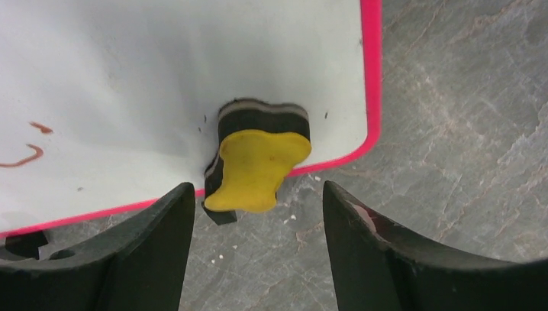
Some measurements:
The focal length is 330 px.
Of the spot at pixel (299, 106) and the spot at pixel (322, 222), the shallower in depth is the spot at pixel (299, 106).
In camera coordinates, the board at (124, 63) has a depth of 0.11 meters.
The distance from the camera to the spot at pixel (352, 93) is 0.13 meters.
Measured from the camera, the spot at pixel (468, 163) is 0.20 meters away.
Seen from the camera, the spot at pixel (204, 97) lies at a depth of 0.12 meters.
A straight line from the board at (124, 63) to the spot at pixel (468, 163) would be 0.19 meters long.
